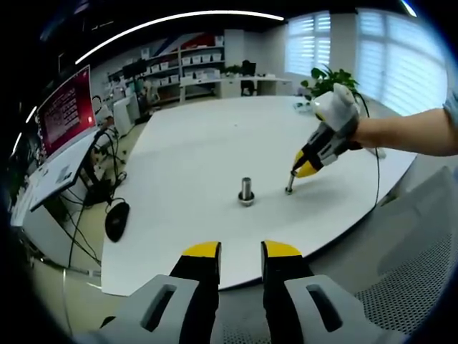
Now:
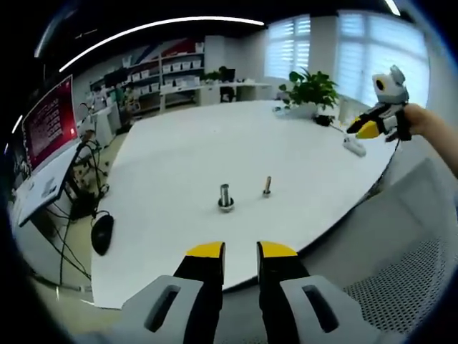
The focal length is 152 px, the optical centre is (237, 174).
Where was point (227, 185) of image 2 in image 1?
[248, 179]
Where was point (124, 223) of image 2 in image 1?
[140, 212]
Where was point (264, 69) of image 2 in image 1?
[285, 64]
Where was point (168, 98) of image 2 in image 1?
[188, 90]
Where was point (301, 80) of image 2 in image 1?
[323, 77]
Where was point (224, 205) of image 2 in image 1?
[244, 198]
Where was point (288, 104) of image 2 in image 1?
[309, 100]
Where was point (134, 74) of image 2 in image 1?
[154, 66]
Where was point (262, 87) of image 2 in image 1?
[283, 82]
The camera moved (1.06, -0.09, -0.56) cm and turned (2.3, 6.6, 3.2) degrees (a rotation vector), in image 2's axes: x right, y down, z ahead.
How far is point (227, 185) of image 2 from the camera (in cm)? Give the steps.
Match in image 1: (248, 179)
Lens distortion: small
Corrected for the turn = (248, 179) rotated by (-2.3, -6.6, -3.2) degrees = (231, 185)
Disparity in x = 231 - 227 = 4 px, too small to triangulate
Depth ≈ 31.2 cm
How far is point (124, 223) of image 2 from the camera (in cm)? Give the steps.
Match in image 1: (140, 212)
Lens distortion: too large to triangulate
Depth ≈ 29.1 cm
